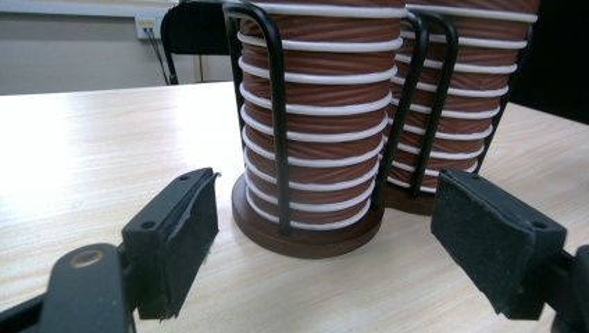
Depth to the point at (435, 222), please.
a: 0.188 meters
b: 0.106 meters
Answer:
b
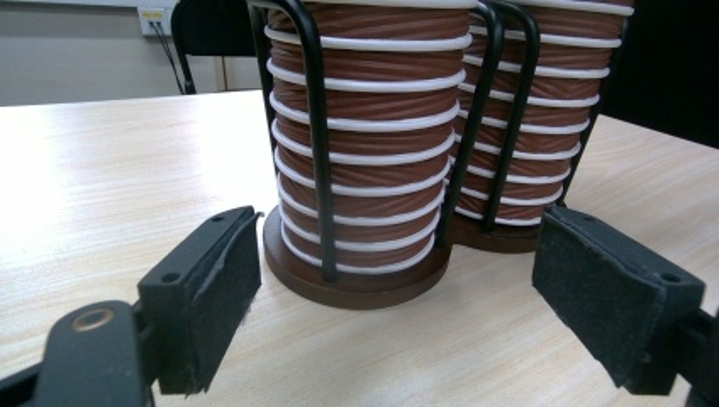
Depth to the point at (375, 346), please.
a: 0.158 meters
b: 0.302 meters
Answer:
a
